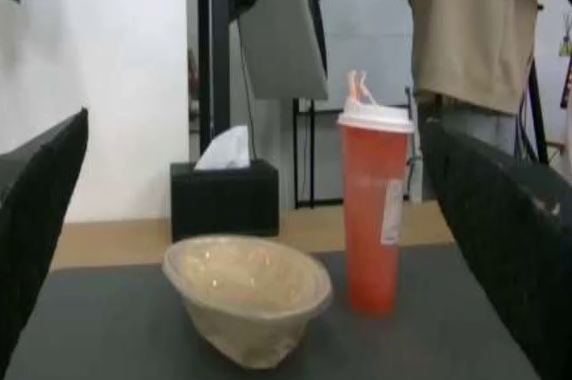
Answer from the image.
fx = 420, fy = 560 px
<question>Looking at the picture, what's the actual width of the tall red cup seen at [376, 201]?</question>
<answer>6.9 cm</answer>
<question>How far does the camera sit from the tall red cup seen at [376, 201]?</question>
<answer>50.2 cm</answer>
